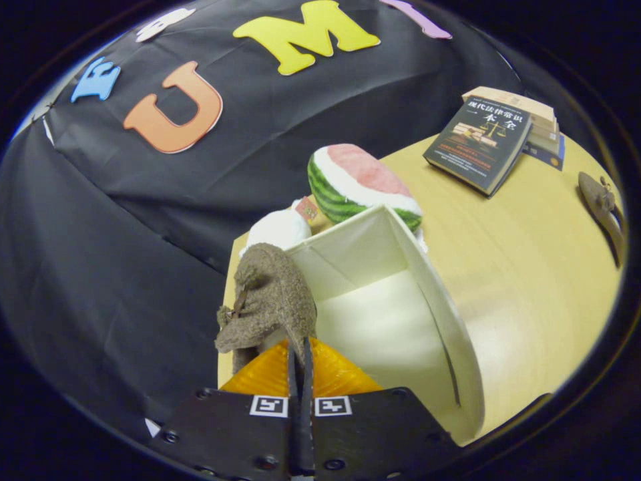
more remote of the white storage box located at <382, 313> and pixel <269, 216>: Pixel <269, 216>
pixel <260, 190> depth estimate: 0.686 m
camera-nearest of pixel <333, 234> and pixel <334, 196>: Pixel <333, 234>
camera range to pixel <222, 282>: 0.877 m
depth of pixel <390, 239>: 0.243 m
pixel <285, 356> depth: 0.112 m
